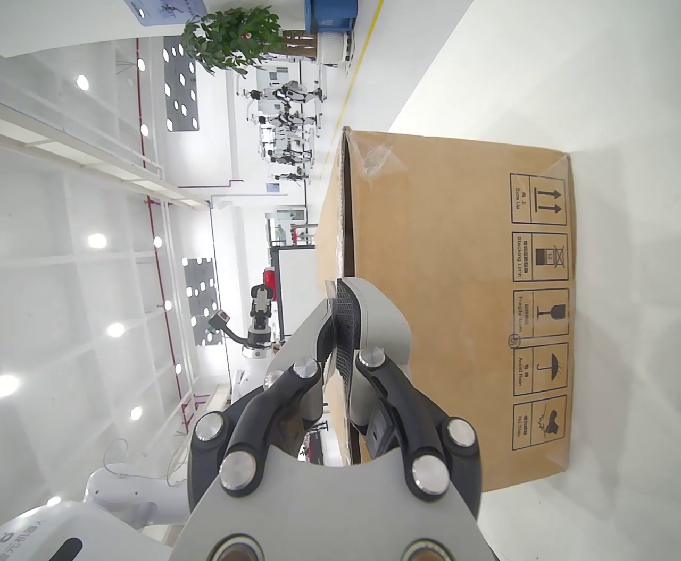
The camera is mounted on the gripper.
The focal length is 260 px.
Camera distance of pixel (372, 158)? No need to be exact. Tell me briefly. Depth: 16 cm.
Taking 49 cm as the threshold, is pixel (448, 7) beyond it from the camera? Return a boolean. true
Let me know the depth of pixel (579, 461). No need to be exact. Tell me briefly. Depth: 18 cm.
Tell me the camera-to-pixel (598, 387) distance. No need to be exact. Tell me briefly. I'd estimate 17 cm.
